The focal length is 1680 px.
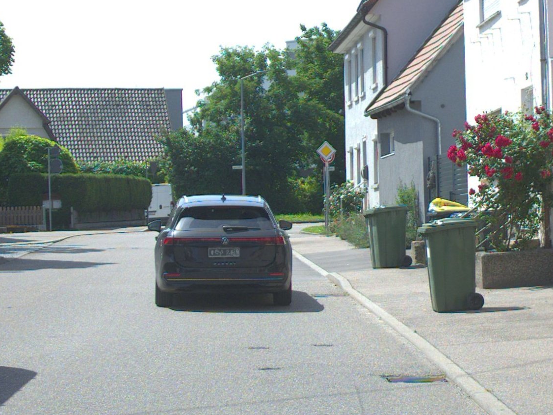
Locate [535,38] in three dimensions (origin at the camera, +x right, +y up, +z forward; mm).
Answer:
(3896, 2530, 25209)

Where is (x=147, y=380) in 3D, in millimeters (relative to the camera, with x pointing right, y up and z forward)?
(-1020, -1366, 13376)

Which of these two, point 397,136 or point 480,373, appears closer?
point 480,373

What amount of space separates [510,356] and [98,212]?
5597cm

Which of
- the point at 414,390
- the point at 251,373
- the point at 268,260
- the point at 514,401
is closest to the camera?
the point at 514,401

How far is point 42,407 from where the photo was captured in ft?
38.9

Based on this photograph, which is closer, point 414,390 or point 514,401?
point 514,401

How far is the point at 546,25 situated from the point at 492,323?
775 centimetres

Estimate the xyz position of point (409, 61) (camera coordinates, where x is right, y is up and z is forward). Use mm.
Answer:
(3428, 3725, 43236)

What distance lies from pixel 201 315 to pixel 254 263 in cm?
95

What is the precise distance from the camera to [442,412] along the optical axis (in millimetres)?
11709

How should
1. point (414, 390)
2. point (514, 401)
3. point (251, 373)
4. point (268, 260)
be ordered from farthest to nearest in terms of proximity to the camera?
point (268, 260) → point (251, 373) → point (414, 390) → point (514, 401)

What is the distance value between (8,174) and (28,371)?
194 ft

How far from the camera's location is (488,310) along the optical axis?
19234 millimetres

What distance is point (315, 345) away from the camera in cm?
1641

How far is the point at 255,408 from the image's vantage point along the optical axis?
11.8 m

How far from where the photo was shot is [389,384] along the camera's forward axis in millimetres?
13322

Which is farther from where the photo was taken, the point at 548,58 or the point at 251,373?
the point at 548,58

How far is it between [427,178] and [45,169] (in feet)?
122

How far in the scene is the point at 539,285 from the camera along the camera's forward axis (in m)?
23.1

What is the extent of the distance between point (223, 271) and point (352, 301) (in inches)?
108

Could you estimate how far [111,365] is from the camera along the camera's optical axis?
14.6 metres

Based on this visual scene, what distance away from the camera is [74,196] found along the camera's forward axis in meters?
69.3
